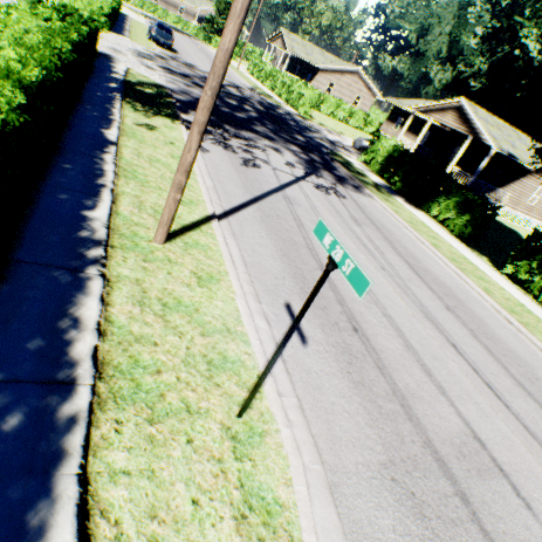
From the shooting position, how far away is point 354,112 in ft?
147

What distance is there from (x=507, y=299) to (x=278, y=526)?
11829 millimetres

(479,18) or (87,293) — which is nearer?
(87,293)

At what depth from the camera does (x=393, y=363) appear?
655cm

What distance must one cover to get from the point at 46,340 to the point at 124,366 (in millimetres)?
837

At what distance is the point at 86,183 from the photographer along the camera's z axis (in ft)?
22.3

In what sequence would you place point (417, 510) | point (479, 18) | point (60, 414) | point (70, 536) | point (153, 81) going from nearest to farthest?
point (70, 536) < point (60, 414) < point (417, 510) < point (153, 81) < point (479, 18)

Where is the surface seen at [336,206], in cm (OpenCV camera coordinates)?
(229, -231, 1310)

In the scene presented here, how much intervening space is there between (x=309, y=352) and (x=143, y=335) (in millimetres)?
2523

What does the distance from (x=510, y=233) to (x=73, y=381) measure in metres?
30.2

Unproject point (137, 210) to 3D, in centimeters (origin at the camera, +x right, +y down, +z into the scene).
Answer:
(-246, -114, 680)

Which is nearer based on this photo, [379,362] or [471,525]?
[471,525]

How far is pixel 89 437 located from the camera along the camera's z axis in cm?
333

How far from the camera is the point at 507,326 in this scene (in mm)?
10602

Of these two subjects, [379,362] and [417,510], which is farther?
[379,362]

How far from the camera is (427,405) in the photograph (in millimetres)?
5993

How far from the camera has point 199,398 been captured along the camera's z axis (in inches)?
162

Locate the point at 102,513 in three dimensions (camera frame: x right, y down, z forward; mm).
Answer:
(-1284, 1827, 2931)

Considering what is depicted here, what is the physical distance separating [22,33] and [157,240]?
3.98 metres

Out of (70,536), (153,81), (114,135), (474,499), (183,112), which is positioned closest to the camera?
(70,536)

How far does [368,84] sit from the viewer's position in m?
53.6

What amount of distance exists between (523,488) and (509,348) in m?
4.72

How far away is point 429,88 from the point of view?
75147mm
